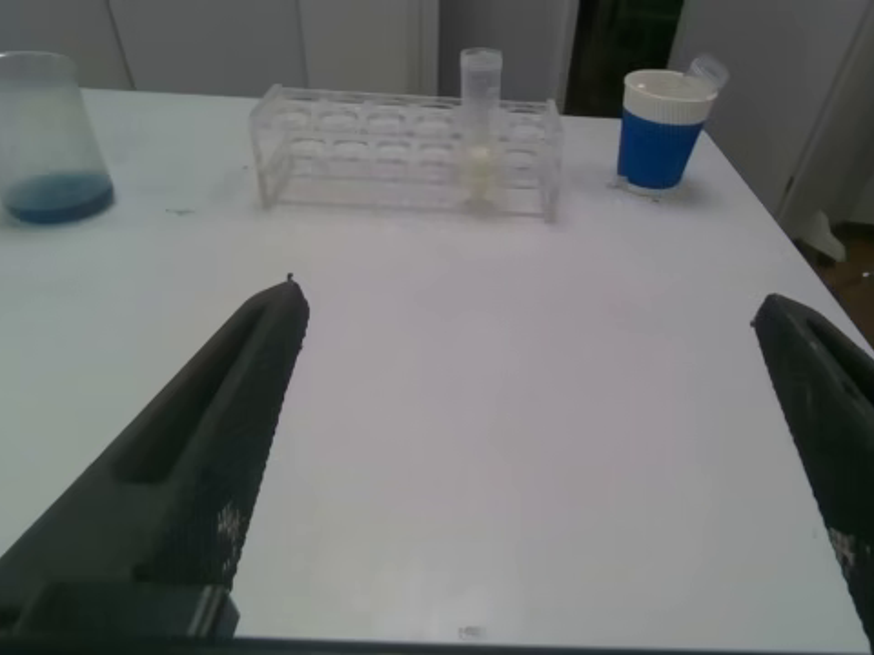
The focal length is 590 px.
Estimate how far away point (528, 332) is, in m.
0.379
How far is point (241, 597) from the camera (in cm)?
24.2
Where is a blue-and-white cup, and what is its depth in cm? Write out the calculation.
Position in the image: (670, 97)
Edges: (662, 189), (672, 72)
Size in the image = sqrt((672 - 662)**2 + (189 - 72)**2) = 117 px
Physical size ~ 10.2 cm
Distance = focal length * physical size / size in the image = 590 * 10.2 / 117 = 51.4 cm
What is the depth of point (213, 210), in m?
0.470
